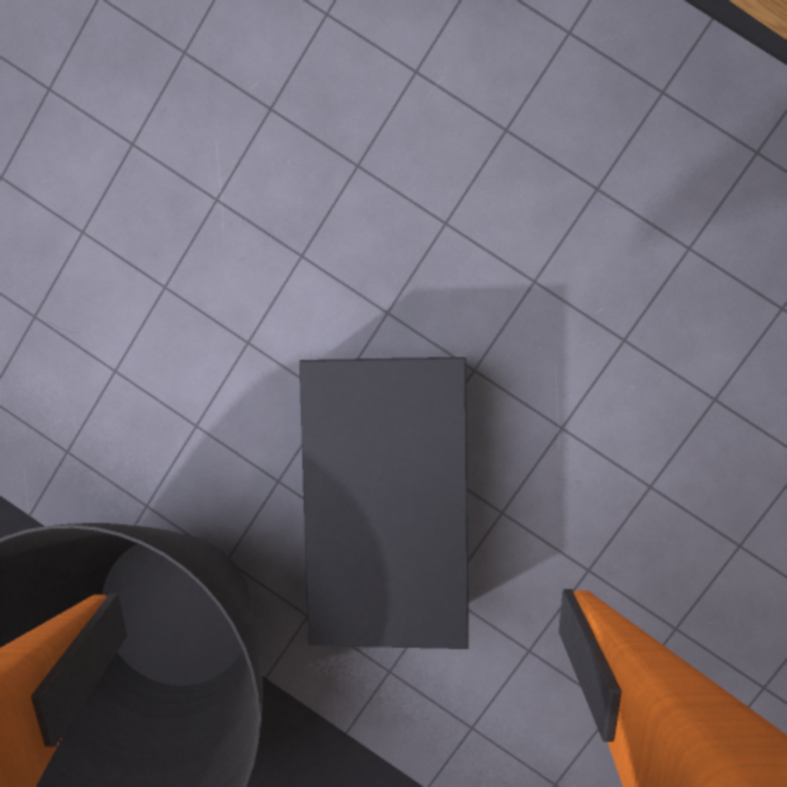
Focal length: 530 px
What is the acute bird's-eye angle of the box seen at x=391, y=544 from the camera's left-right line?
89 deg
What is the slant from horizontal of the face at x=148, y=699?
65 deg
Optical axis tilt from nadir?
6 deg
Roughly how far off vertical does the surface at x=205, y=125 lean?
90 deg
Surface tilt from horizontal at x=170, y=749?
67 deg
